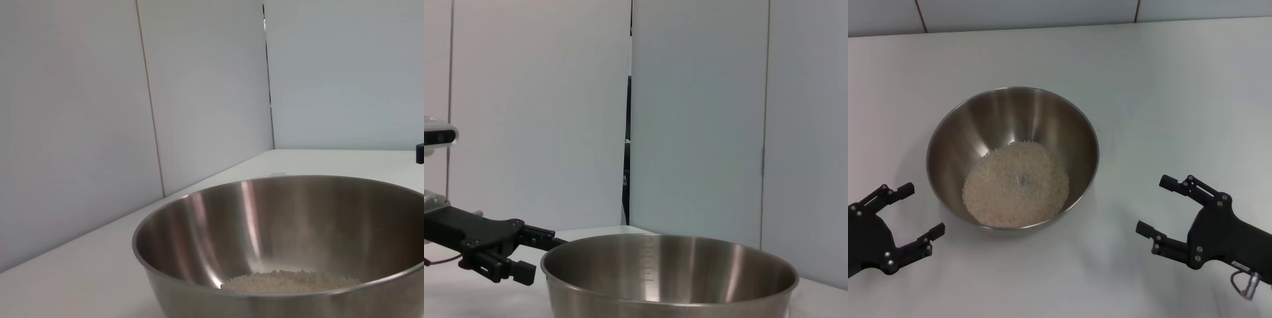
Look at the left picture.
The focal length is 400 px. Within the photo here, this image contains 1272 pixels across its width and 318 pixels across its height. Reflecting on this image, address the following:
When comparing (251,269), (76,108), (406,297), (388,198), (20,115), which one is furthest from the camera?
(76,108)

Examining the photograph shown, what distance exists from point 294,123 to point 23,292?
2.234ft

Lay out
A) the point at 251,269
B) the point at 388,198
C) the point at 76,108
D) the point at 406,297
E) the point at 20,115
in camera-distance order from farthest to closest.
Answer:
the point at 76,108
the point at 20,115
the point at 251,269
the point at 388,198
the point at 406,297

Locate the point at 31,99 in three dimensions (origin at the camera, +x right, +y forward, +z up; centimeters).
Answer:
(-22.0, 50.6, 7.6)

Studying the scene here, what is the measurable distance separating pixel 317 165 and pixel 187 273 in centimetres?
48.4

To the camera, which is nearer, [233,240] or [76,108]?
[233,240]

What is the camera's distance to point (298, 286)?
36.0 cm

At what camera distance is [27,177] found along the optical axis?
0.508 metres

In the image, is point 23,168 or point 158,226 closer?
point 158,226

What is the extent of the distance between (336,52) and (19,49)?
61.0 cm

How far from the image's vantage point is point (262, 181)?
0.397 m

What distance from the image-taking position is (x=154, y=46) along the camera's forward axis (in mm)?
665

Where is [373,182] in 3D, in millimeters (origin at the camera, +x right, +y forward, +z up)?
(140, 343, -18)

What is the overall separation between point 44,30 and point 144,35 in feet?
0.559

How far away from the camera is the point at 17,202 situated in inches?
19.72

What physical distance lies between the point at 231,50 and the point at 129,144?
0.333 metres

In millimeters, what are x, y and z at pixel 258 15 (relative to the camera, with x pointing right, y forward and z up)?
(112, 902, 323)

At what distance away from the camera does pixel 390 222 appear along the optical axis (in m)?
0.326

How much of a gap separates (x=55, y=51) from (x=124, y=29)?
125mm

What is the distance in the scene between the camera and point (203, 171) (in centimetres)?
77.6

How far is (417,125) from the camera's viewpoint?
779 millimetres

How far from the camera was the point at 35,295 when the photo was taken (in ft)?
1.377

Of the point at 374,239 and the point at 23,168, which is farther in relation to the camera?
the point at 23,168
